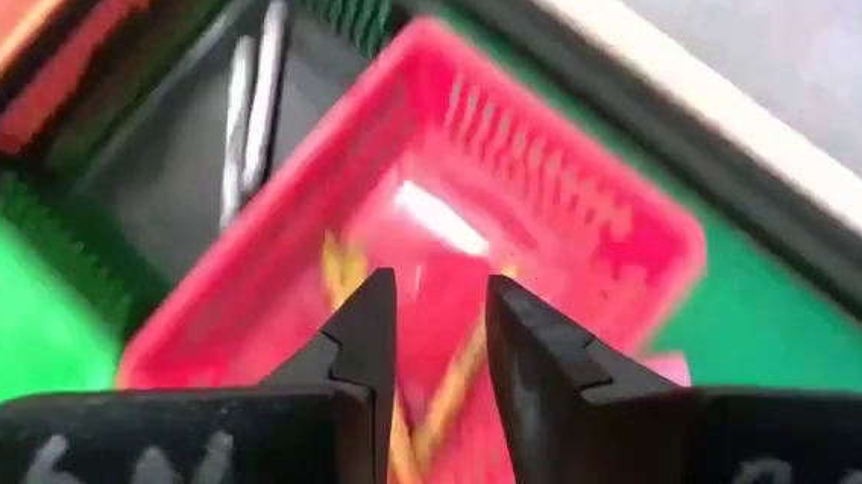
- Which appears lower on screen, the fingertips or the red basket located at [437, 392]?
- The red basket located at [437, 392] is lower in the photo.
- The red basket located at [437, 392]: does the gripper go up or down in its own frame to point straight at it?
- Move down.
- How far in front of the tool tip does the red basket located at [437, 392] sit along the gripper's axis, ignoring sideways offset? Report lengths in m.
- Close to 0.05 m.
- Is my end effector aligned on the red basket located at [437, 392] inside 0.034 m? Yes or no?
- No.
